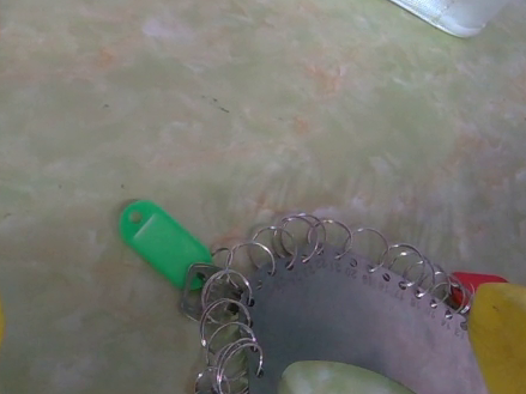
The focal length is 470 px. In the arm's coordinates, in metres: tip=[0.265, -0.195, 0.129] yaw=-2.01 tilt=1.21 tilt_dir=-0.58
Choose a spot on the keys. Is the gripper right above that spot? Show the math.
Keys: pixel (163, 241)
Spot straight below the gripper: (129, 380)
Gap right in the picture: about 0.005 m
Gap up in the picture: about 0.057 m
Picture right, in the arm's axes = (cos(yaw), sin(yaw)) = (cos(-2.01), sin(-2.01)) = (-0.425, -0.905)
Picture up, in the arm's axes = (-sin(yaw), cos(yaw)) = (0.905, -0.425)
Move = gap right * picture right + gap up * picture up = 0.005 * (-0.425, -0.905) + 0.057 * (0.905, -0.425) = (0.049, -0.029) m
Target = tip + move = (0.265, -0.195) + (0.049, -0.029) = (0.314, -0.224) m
Length of the move = sqrt(0.049^2 + (-0.029)^2) = 0.057 m
Lined up (within 0.02 m)? 0.057 >= 0.02, so no
